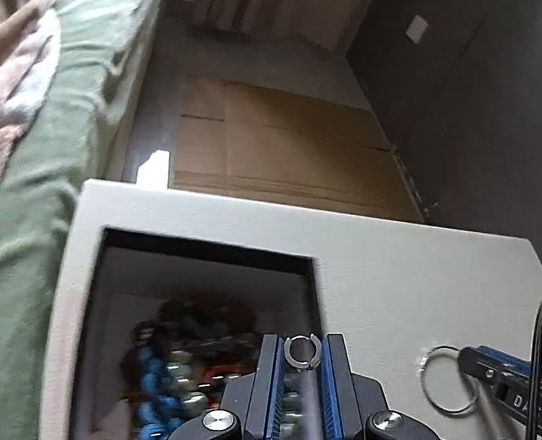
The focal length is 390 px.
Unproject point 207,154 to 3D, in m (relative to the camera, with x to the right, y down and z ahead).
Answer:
(-0.161, -0.167, 0.966)

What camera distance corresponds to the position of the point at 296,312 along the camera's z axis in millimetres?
187

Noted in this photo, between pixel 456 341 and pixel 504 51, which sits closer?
pixel 456 341

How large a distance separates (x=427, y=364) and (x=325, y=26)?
1.499 meters

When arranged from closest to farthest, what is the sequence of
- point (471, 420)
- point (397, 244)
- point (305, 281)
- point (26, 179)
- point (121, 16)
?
1. point (305, 281)
2. point (471, 420)
3. point (26, 179)
4. point (397, 244)
5. point (121, 16)

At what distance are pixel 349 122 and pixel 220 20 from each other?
645 millimetres

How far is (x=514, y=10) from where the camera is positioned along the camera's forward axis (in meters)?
0.730

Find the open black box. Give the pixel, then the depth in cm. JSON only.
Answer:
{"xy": [206, 256], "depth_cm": 18.0}

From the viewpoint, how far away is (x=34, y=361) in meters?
0.176

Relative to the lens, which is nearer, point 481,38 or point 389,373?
point 389,373

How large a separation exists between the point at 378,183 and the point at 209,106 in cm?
54.3

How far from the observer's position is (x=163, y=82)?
3.656 ft

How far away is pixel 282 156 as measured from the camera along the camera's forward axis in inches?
41.05

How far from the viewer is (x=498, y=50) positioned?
793mm

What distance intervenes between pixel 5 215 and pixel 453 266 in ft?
1.136

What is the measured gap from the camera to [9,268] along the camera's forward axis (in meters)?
0.196

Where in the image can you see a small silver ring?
(302, 351)

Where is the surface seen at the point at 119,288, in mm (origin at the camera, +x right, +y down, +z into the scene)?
(-82, 36, 195)

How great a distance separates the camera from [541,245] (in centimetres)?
65.9
